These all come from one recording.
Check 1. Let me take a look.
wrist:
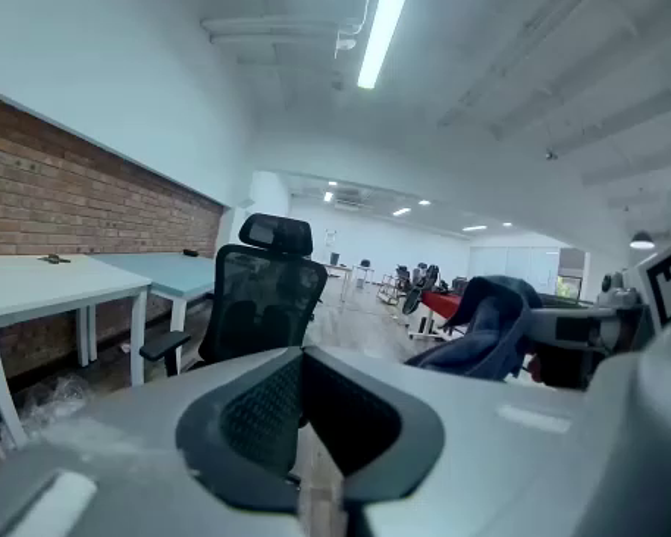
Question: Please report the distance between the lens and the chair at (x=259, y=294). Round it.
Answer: Around 0.9 m.

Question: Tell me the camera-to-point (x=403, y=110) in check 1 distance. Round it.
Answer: Around 2.8 m.

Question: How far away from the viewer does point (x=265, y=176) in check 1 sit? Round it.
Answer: Around 3.4 m.

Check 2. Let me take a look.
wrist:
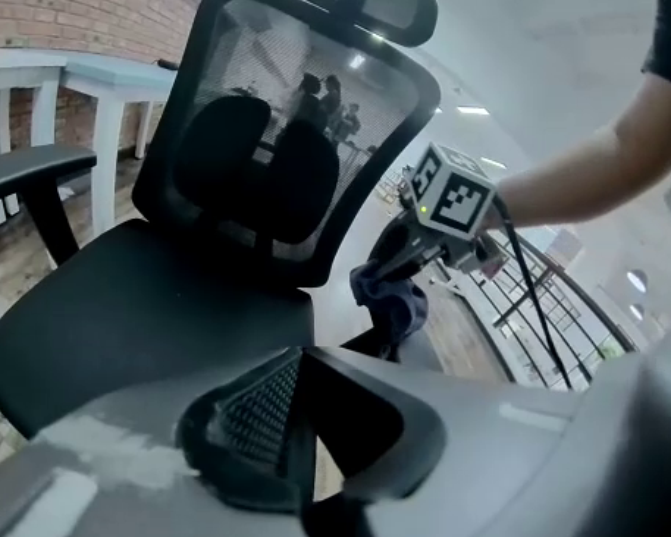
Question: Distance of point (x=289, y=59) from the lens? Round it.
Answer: Around 0.3 m.

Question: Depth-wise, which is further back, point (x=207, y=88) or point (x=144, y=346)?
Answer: Point (x=207, y=88).

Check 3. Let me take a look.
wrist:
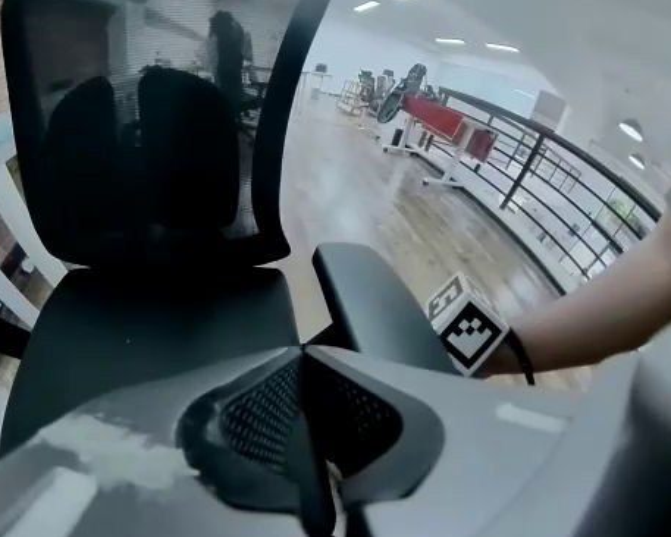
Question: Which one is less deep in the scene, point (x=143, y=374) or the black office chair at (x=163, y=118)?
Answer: The black office chair at (x=163, y=118).

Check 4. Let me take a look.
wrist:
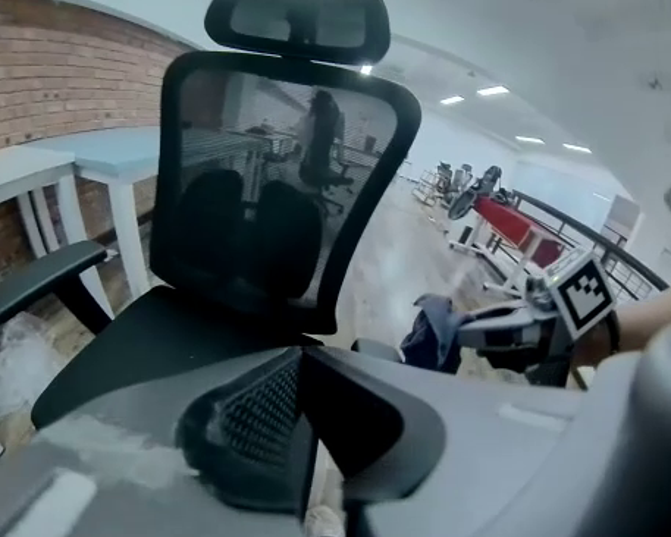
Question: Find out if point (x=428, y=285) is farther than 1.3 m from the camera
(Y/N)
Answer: Y.

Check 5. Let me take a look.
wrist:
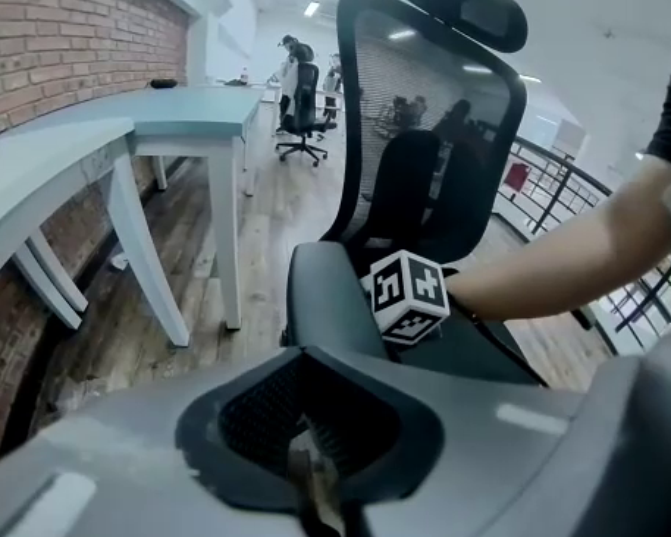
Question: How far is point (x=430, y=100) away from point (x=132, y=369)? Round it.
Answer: Around 1.2 m.

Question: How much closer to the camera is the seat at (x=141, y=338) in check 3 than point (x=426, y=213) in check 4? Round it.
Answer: 3.5 m.

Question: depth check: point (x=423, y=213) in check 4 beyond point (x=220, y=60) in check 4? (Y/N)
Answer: Y.

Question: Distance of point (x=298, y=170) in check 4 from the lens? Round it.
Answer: Around 0.4 m.

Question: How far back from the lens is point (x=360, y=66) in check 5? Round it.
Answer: Around 0.3 m.

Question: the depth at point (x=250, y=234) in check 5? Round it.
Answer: Around 1.2 m.

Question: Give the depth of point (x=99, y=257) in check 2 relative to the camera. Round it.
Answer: Around 0.3 m.

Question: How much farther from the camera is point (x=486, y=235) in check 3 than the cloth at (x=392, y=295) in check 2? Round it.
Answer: 1.4 m.

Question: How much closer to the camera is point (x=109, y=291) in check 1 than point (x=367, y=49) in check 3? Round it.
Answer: 2.4 m.

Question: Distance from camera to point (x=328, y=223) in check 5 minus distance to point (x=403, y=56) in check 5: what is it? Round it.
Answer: Around 1.2 m.

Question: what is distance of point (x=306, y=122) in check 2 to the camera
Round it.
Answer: Around 0.4 m.

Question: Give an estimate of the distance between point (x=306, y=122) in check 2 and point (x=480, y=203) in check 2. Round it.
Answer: Around 0.3 m.

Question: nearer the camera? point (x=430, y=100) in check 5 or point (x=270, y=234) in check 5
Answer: Point (x=430, y=100) in check 5.

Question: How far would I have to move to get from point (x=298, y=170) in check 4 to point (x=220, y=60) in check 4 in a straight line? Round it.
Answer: Around 0.3 m.

